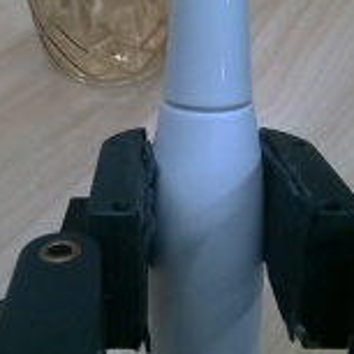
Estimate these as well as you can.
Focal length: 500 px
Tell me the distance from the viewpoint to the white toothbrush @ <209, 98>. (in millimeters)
88 millimeters
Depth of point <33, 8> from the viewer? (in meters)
0.210 meters
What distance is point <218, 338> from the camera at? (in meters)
0.098 meters
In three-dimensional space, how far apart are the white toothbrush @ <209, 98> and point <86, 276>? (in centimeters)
3.9 centimeters
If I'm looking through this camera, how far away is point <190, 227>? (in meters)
0.092 meters
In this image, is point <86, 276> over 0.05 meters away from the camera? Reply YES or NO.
YES
